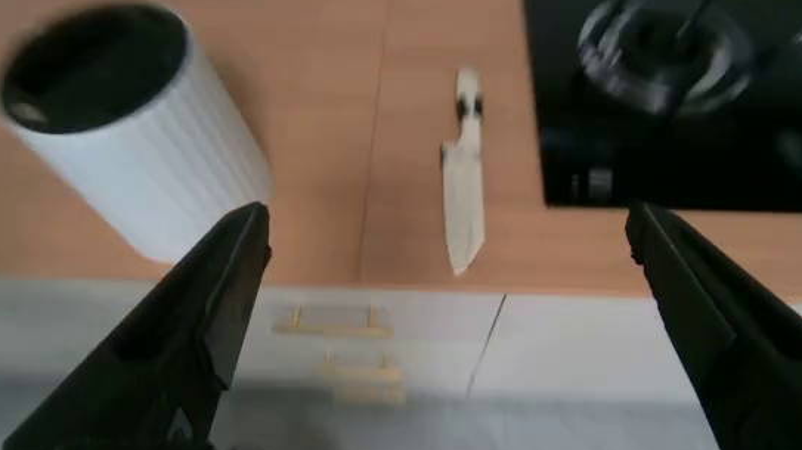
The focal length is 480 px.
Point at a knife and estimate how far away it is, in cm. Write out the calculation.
Position in the image: (463, 170)
Opposite edges: (443, 171), (480, 170)
Apparent span = √((480 − 443)² + (171 − 170)²) = 37 px
Physical span ≈ 3.9 cm
Depth = focal length × physical span ÷ apparent span = 480 × 3.9 ÷ 37 = 50.6 cm
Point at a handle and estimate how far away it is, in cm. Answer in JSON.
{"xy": [297, 323], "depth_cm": 60.9}
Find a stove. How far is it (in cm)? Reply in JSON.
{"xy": [711, 77], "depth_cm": 56.1}
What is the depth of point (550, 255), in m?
0.486
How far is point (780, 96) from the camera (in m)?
0.559
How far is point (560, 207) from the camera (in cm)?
50.7
